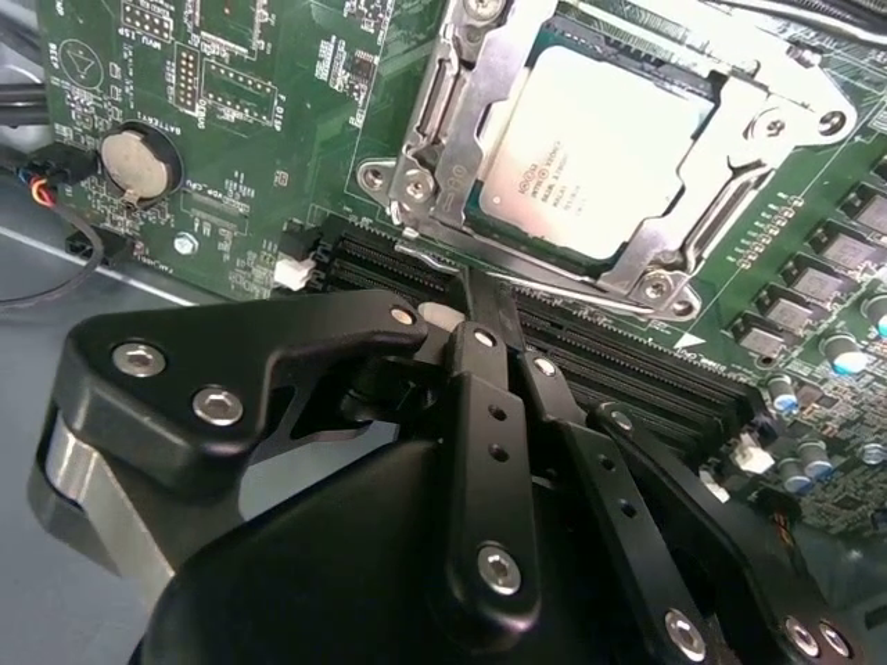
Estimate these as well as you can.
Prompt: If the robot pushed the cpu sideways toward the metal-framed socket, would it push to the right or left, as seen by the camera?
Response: left

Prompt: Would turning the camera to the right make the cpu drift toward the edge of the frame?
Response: no

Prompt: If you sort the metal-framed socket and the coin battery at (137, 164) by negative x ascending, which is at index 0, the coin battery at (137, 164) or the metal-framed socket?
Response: the metal-framed socket

